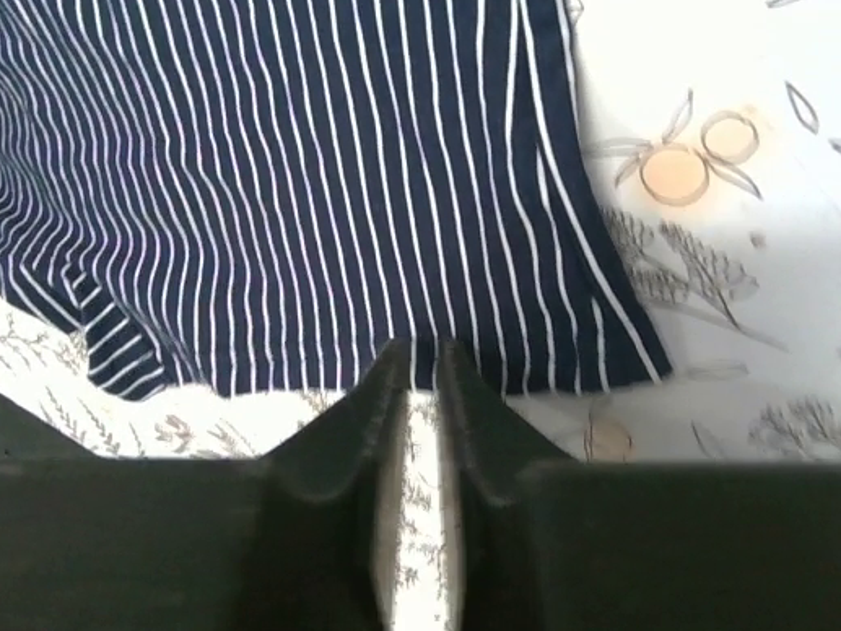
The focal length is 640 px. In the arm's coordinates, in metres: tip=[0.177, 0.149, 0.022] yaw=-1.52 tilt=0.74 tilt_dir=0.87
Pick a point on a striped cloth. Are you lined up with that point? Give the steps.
Striped cloth: pixel (241, 124)
Where the gripper would land if lowered vertically: (439, 340)
Gap right in the picture ~ -0.062 m
Gap up in the picture ~ 0.046 m
Picture right, in the arm's axes = (cos(yaw), sin(yaw)) = (cos(-1.52), sin(-1.52)) = (0.051, -0.999)
Picture up, in the arm's axes = (-sin(yaw), cos(yaw)) = (0.999, 0.051)
Move = gap right * picture right + gap up * picture up = -0.062 * (0.051, -0.999) + 0.046 * (0.999, 0.051) = (0.043, 0.064) m
Target = tip + move = (0.177, 0.149) + (0.043, 0.064) = (0.220, 0.213) m
Length of the move = sqrt(0.043**2 + 0.064**2) = 0.077 m
Lined up (within 0.02 m)? 0.077 >= 0.02, so no
